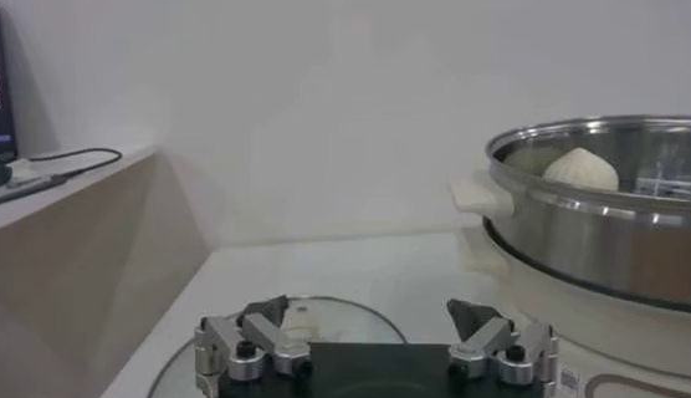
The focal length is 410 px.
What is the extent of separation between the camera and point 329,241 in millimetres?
751

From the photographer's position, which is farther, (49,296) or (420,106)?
(49,296)

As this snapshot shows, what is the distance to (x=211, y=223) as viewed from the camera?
2.527ft

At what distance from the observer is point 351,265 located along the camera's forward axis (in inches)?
26.08

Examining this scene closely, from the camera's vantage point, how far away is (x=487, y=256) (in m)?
0.37

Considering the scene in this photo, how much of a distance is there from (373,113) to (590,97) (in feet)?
1.17

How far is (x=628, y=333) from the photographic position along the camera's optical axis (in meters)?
0.28

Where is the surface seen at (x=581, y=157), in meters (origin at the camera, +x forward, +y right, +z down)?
(0.444, 0.258, -0.045)

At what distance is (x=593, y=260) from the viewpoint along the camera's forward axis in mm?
280

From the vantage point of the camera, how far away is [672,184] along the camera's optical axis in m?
0.43

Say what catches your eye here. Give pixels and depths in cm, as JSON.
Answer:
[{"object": "baozi", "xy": [583, 168], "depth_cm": 43.7}, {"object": "steamer", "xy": [625, 230], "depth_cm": 26.0}]

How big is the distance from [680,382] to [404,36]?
1.852ft

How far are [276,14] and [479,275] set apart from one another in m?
0.52

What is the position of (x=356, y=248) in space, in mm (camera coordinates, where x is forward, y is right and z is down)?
(719, 19, 86)

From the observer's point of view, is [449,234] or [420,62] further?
[449,234]

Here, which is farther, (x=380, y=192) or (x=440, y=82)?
(x=380, y=192)

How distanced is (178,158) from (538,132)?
0.59m

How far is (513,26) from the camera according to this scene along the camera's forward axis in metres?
0.65
